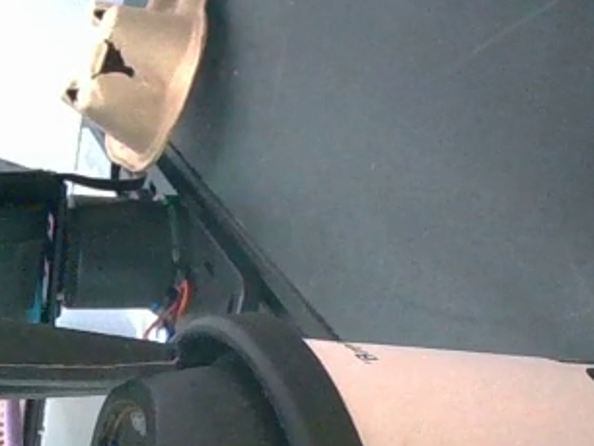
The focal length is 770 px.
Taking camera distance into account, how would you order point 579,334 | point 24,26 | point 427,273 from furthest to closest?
point 24,26 > point 427,273 > point 579,334

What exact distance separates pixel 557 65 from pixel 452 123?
0.157ft

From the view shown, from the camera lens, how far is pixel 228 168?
1.387 ft

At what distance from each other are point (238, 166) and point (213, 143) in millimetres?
44

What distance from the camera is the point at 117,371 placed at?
12.4 cm

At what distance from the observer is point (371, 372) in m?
0.119

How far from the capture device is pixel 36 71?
0.693 metres

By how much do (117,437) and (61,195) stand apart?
0.968 ft

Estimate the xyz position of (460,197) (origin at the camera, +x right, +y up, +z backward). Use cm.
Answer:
(5.3, 0.8, -24.5)

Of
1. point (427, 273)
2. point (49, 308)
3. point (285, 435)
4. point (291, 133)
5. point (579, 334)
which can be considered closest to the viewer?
point (285, 435)

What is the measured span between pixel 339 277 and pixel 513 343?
103 millimetres

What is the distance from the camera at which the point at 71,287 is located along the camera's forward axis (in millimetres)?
409

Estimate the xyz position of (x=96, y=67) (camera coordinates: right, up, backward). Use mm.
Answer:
(-109, 85, -443)

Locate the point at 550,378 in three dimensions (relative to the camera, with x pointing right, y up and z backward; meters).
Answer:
(0.049, -0.030, -0.140)

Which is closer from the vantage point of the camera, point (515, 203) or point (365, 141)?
point (515, 203)

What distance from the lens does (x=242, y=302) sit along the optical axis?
364 mm

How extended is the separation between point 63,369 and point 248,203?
277 millimetres

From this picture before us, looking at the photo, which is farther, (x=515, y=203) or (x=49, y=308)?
(x=49, y=308)

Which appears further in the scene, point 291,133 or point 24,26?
point 24,26

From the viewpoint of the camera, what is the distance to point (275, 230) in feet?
1.197

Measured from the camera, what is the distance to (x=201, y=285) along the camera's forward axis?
1.343ft

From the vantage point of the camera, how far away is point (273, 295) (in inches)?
14.15

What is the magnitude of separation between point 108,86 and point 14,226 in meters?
0.103
